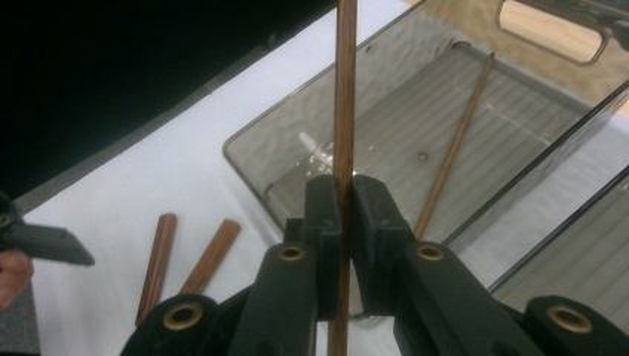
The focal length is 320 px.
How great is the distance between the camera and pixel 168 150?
1.161 feet

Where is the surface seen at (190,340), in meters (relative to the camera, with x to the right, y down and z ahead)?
(-0.020, 0.026, 0.051)

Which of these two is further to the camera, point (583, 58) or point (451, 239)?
point (583, 58)

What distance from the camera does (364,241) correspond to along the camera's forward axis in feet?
0.254

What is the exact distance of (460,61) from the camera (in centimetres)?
31.6

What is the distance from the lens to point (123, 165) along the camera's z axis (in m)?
0.359

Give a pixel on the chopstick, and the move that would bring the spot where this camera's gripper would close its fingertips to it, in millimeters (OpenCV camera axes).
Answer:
(343, 95), offset (-1, -28, -28)

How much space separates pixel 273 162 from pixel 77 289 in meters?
0.217

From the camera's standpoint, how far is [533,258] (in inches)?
8.55

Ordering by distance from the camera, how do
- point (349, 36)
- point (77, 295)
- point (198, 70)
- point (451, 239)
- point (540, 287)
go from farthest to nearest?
point (198, 70), point (77, 295), point (540, 287), point (451, 239), point (349, 36)

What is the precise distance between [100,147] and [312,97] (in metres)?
1.244

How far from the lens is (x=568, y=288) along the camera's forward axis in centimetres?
20.7

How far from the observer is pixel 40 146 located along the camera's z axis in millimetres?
1100

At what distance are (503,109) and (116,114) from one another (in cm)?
123.3

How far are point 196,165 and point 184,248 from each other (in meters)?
0.088

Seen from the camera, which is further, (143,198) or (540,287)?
(143,198)

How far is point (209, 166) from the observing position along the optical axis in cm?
32.9

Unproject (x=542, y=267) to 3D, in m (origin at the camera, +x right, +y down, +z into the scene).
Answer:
(0.154, 0.061, 0.215)
